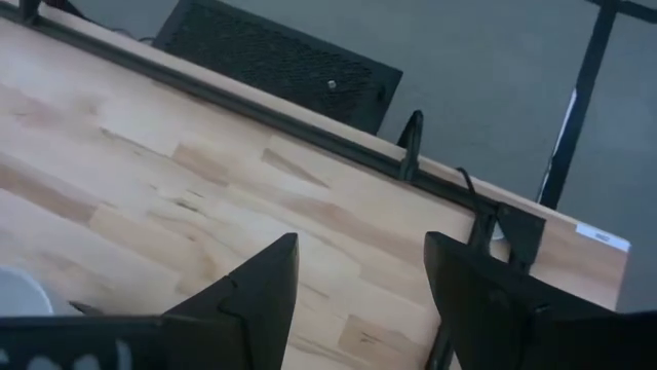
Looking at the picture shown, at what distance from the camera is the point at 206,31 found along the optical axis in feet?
2.683

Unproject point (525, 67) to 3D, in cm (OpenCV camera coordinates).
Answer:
(83.5, -51.2, 142.0)

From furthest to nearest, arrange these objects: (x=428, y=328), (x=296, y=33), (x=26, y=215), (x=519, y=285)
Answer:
(x=296, y=33)
(x=26, y=215)
(x=428, y=328)
(x=519, y=285)

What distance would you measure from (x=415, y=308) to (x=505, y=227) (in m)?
0.151

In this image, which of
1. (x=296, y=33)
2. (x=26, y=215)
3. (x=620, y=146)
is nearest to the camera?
(x=26, y=215)

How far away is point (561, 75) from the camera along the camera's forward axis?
1.412 m

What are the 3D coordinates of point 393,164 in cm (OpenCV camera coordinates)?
(8.3, -2.9, 44.1)

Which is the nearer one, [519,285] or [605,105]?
[519,285]

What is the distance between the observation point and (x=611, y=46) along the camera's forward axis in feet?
4.733

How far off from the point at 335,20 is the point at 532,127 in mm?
957

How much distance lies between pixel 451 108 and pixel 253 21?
88.9cm

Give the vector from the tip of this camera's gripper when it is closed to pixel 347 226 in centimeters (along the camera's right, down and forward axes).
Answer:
(1.2, 3.4, 33.0)

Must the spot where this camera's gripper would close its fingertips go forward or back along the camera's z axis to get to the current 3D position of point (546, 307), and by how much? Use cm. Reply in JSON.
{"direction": "back", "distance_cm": 5.0}

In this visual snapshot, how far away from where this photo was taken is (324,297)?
1.375 ft

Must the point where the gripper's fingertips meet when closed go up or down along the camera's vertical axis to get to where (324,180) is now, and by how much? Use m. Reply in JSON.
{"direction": "up", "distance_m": 0.027}

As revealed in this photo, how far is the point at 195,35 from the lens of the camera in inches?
32.08

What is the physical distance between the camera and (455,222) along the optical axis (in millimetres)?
438

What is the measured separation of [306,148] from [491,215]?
256mm

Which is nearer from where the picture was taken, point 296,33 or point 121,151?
point 121,151

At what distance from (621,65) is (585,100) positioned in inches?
9.66

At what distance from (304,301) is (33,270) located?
0.355 m

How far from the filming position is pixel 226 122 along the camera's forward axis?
47.2 centimetres

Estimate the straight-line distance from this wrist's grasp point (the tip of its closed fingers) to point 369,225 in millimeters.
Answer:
334

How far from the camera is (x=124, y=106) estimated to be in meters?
0.480

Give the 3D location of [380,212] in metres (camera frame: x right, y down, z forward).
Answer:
(0.066, 0.034, 0.442)

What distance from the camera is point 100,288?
0.424 m

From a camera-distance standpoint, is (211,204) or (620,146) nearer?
(211,204)
